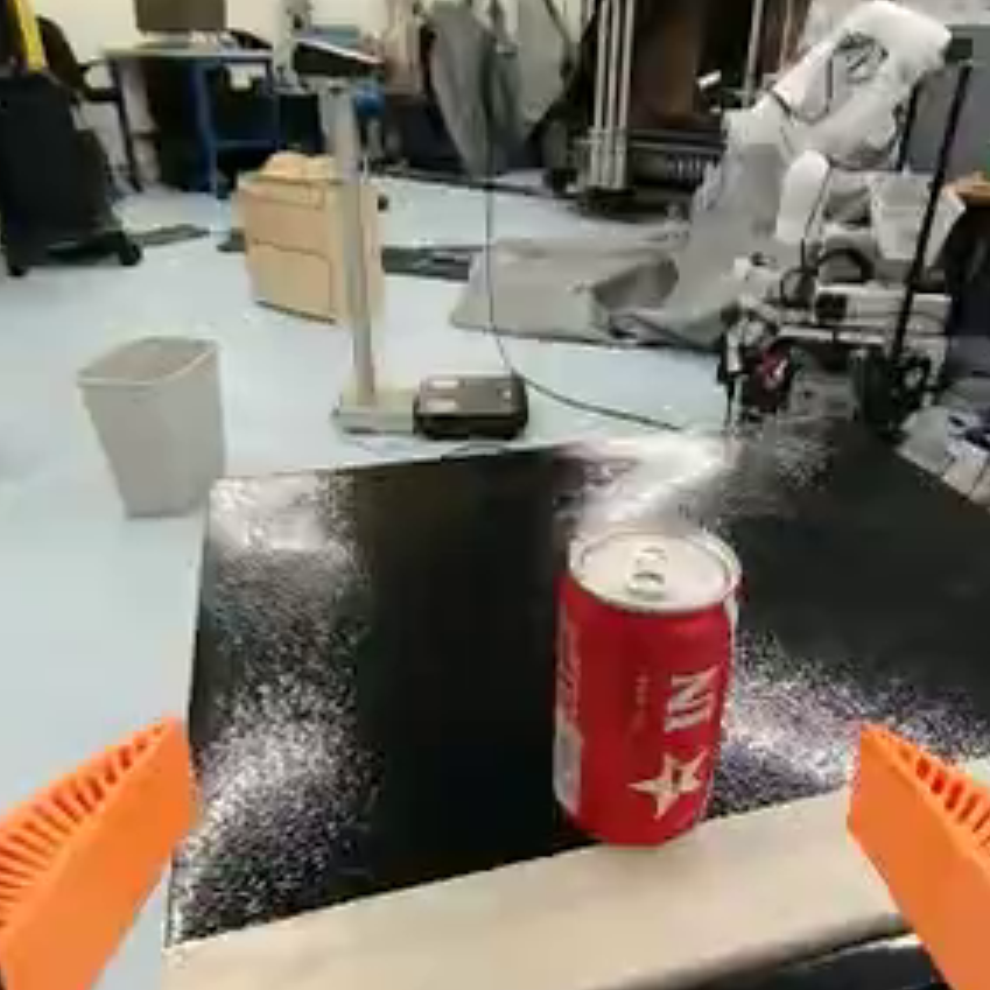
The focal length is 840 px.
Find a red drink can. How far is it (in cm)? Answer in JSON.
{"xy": [652, 687], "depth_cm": 25.9}
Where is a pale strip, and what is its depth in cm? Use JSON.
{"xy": [711, 911], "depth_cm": 27.5}
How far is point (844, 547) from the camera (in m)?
0.48
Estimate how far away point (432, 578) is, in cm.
45.8
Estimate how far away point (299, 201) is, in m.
3.40
